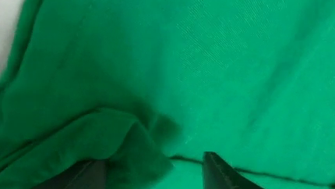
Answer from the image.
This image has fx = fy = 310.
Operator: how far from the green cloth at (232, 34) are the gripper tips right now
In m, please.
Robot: 0.068
